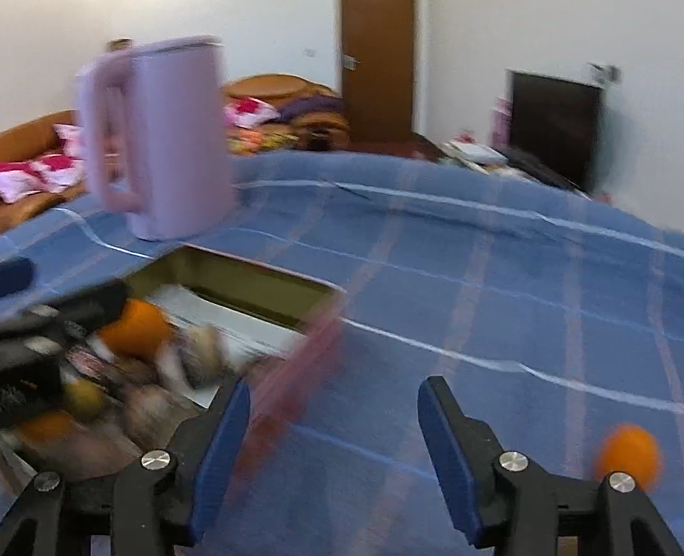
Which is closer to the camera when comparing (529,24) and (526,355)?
(526,355)

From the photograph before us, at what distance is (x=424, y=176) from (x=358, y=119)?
159.14 inches

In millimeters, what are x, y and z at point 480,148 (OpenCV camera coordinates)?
(794, -741, 2045)

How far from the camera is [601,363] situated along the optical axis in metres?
0.226

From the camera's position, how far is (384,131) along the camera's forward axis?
4166 millimetres

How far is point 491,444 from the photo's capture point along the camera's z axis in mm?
82

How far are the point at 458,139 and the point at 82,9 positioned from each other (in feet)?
12.610

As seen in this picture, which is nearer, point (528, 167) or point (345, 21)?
point (528, 167)

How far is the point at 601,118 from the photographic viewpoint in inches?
45.67

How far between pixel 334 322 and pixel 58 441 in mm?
154

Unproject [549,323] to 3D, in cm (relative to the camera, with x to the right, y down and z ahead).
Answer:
(15.8, 3.4, 26.5)

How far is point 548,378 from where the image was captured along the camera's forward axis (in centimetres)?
21.8

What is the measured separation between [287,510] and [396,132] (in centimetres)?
444.3

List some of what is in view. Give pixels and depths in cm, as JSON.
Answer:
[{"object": "loose orange", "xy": [628, 451], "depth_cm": 13.6}]

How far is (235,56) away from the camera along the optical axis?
11.722 ft

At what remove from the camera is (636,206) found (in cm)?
116.3

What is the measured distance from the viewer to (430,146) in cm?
393.5

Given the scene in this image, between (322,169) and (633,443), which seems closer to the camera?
(633,443)
